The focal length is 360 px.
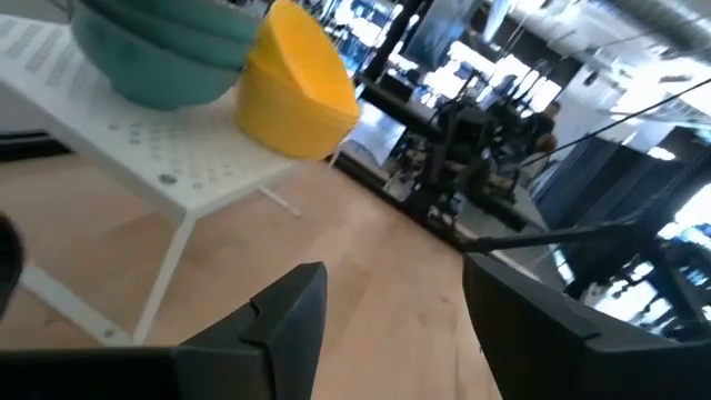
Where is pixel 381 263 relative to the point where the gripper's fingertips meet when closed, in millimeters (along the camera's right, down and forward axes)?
(24, 69, 423)

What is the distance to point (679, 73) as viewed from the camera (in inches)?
165.40

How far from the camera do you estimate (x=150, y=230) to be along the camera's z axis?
34.8cm

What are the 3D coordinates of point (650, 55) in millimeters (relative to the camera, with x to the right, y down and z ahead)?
(3453, -1761, 4208)

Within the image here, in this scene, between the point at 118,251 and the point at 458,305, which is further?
the point at 458,305

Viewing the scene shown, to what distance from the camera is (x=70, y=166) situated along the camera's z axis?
0.36 metres

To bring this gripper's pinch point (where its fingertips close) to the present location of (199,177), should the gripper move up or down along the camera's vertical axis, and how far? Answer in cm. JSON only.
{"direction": "up", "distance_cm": 3.5}

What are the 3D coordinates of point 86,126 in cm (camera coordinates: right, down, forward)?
(-14.7, -4.2, 19.3)

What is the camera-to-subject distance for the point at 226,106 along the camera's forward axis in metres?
0.34

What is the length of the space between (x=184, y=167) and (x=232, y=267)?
17.5 cm

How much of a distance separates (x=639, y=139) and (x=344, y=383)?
5.54 meters

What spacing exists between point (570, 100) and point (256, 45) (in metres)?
5.35

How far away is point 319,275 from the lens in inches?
3.63

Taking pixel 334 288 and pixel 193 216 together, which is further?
pixel 334 288

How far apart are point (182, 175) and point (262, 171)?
6.9cm

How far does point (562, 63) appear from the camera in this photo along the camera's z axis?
4.54m

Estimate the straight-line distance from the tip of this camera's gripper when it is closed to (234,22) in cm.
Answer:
20.5

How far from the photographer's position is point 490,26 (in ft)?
15.26

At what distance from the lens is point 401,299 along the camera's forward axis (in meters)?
0.48

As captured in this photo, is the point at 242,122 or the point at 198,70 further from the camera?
the point at 242,122

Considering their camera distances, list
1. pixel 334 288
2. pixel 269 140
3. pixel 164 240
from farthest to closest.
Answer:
pixel 334 288 > pixel 164 240 > pixel 269 140

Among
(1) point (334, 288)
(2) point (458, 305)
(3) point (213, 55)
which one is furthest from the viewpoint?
(2) point (458, 305)

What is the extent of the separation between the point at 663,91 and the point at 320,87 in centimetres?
564.3

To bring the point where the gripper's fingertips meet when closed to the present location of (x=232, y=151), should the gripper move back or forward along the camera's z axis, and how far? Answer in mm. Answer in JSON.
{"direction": "forward", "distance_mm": 159}

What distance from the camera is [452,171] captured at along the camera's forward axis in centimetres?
57.6

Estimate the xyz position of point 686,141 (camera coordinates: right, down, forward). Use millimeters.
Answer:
(3809, -724, 4139)

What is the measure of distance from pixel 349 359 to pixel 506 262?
1.865 ft
